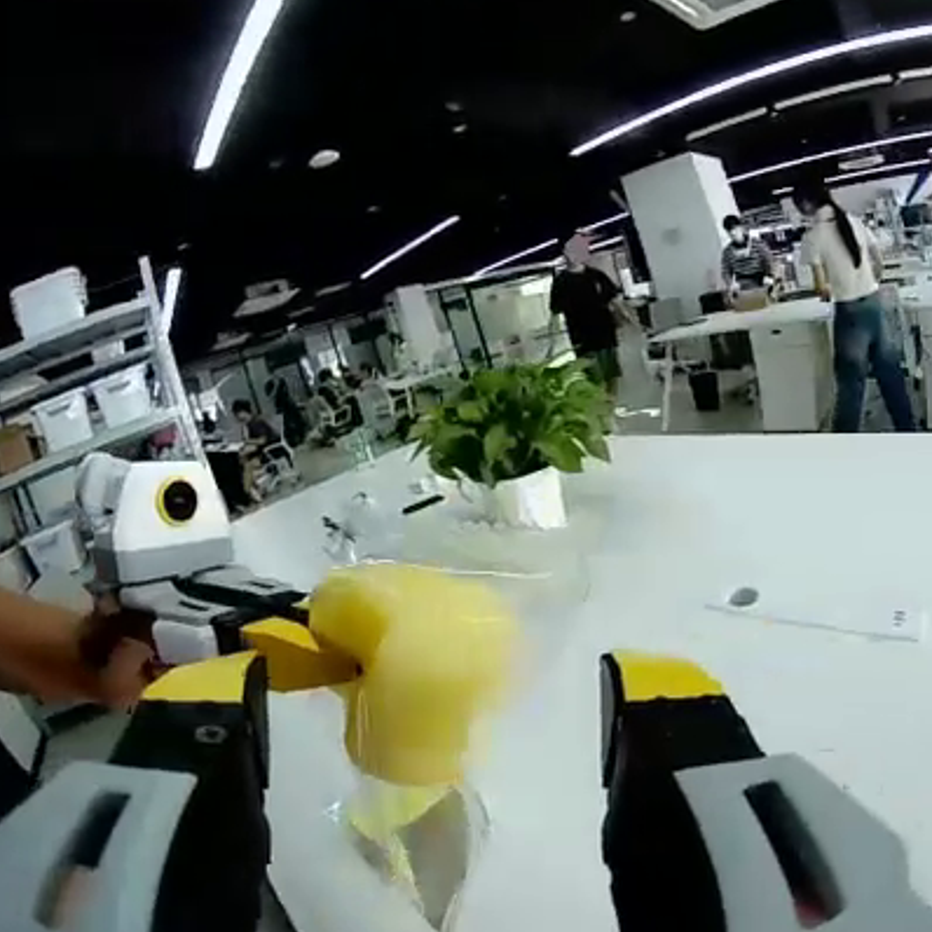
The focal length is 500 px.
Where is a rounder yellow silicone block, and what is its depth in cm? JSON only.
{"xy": [401, 722], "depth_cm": 12.3}
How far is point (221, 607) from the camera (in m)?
0.198
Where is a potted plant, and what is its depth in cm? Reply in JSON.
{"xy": [521, 427], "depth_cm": 81.6}
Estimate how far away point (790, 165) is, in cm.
392.2
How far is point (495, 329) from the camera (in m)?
5.618
